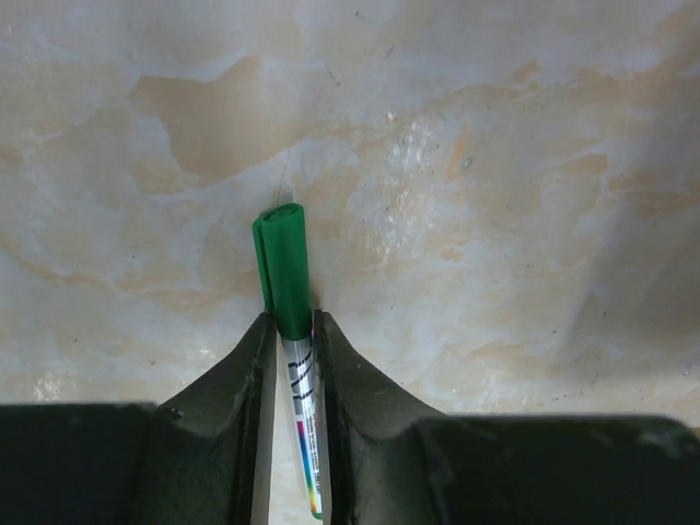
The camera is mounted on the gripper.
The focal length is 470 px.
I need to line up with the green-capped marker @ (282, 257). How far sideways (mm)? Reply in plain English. Taken left-right from the claw, the green-capped marker @ (282, 257) is located 3 millimetres to the left.
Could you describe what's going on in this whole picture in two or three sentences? Two dark gripper fingers reach in from the bottom of the view, on either side of a marker with a green cap and a white printed barrel. The marker lies on a glossy, marble-patterned surface in cream, tan and pale grey. Nothing else is lying on the surface apart from a few small specks.
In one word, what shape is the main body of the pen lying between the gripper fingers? Cylindrical
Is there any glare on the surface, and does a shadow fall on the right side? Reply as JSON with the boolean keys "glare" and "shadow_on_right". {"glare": true, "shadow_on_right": true}
